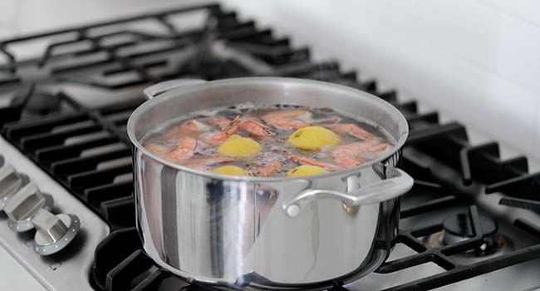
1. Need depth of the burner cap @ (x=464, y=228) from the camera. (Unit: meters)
1.462 meters
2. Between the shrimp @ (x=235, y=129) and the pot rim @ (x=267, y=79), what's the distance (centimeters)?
7.9 centimeters
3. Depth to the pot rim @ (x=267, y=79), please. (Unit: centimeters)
144.0 centimeters
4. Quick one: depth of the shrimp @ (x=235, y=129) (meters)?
1.387 meters
